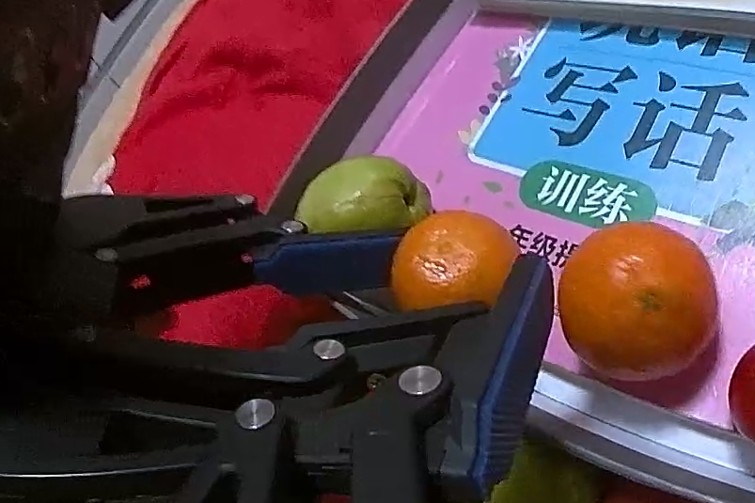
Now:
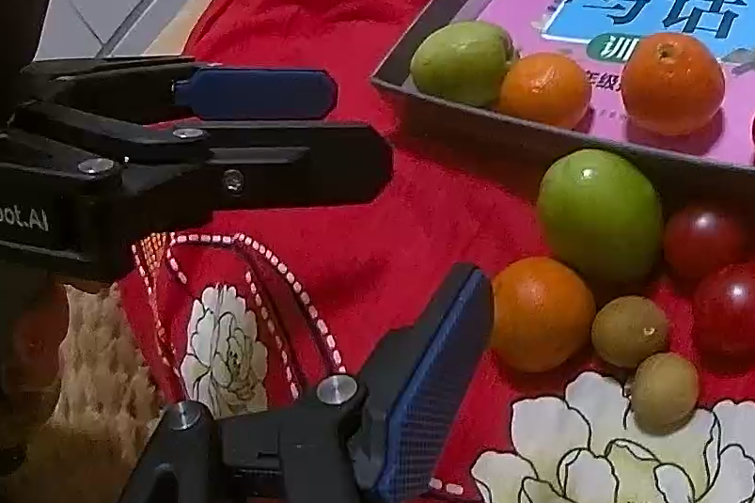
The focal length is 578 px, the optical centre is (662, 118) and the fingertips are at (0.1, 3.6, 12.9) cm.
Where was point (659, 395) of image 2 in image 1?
out of view
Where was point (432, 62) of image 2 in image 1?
[312, 225]
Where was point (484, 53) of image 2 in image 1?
[377, 209]
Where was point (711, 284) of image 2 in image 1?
out of view
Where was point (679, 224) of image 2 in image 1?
out of view
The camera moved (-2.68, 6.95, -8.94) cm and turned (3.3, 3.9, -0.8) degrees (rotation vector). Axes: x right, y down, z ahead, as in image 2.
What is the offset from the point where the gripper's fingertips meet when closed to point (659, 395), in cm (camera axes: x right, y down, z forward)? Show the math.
In image 1: out of view, so can't triangulate
Depth by eye ~ 16.7 cm
Right of the camera ~ -0.1 cm
Down from the camera ~ 8.7 cm
From the fingertips = (right, down, depth) - fingertips = (-0.1, 8.7, 16.7) - (0.1, 3.6, 12.9) = (-0.2, 5.1, 3.8) cm
If I closed now, would that point be between the fingertips? no
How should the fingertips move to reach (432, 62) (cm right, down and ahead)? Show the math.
In image 1: (312, 225)
Lens distortion: too large to triangulate
Depth by eye ~ 24.5 cm
Right of the camera ~ -10.4 cm
Down from the camera ~ -2.5 cm
From the fingertips = (right, down, depth) - fingertips = (-10.4, -2.5, 24.5) - (0.1, 3.6, 12.9) = (-10.5, -6.1, 11.6) cm
If I closed now, would that point be between the fingertips? no
